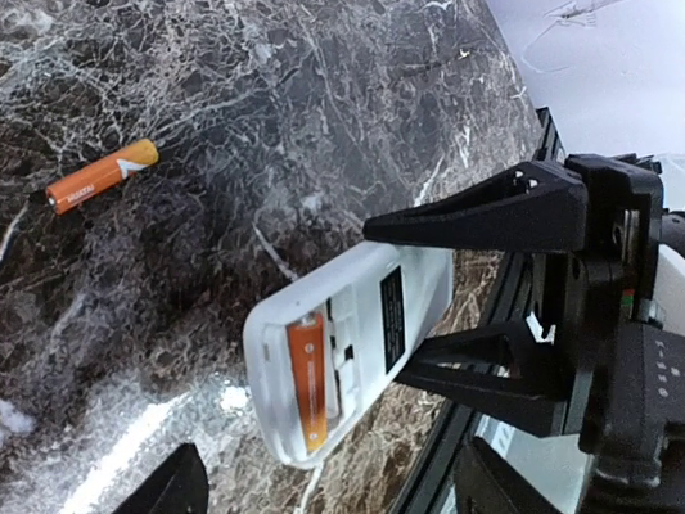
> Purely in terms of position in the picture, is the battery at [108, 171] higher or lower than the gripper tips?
higher
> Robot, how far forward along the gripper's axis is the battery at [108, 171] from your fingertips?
around 7.1 cm
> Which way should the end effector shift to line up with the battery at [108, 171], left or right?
left
